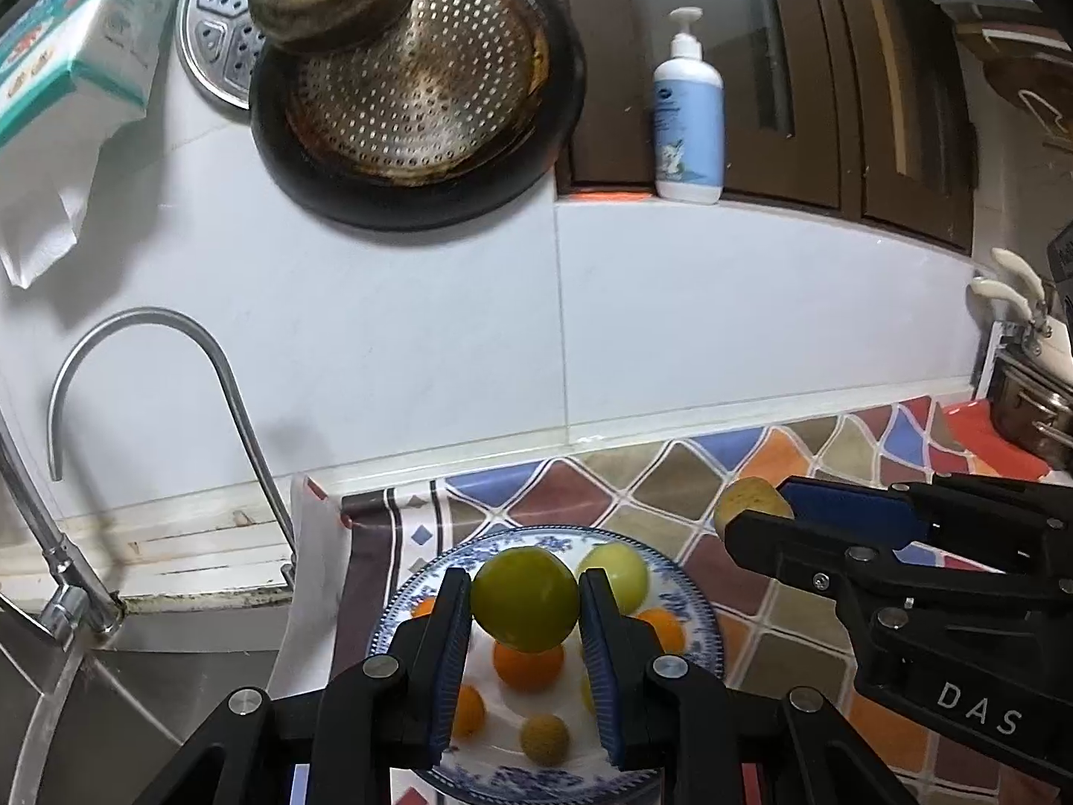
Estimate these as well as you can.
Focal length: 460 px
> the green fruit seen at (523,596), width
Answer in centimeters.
3cm
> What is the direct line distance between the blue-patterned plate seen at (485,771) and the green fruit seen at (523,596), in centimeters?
15cm
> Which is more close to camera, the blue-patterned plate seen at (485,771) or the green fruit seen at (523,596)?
the green fruit
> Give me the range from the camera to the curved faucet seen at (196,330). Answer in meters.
0.19m
